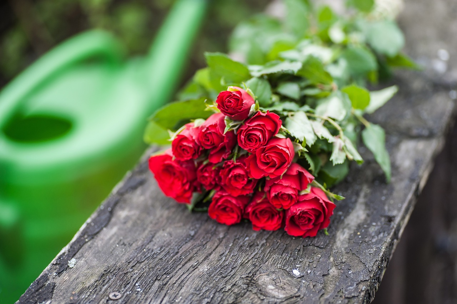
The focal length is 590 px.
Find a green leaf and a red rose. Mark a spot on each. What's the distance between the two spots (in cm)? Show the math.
Green leaf: at (180, 113), depth: about 55.2 cm
Red rose: at (174, 176), depth: about 54.2 cm
Difference in the image plane: about 5.8 cm
Depth difference = 55.2 - 54.2 = 1.0 cm
Distance = sqrt(difference in the image plane^2 + depth difference^2) = sqrt(5.8^2 + 1.0^2) = 5.9 cm
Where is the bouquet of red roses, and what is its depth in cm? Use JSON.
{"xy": [243, 169], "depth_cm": 51.3}
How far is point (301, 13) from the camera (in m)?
0.73
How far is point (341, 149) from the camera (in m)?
0.54
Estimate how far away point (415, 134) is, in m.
0.66
